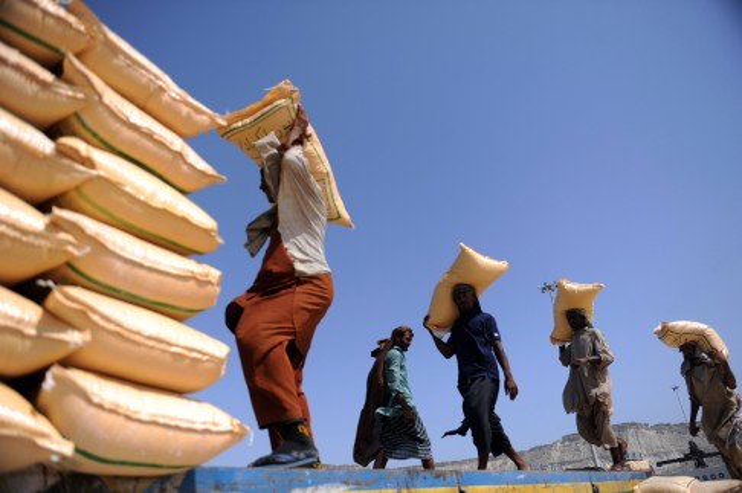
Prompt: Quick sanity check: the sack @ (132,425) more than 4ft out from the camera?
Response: Yes.

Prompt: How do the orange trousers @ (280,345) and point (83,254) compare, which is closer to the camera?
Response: Point (83,254) is in front.

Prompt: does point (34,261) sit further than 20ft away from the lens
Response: No.

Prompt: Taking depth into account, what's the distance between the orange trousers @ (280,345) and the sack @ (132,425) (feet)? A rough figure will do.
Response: 4ft

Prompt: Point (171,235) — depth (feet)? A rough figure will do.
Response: It's roughly 10ft from the lens.

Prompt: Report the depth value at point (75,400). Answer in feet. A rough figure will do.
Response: Depth: 8ft.

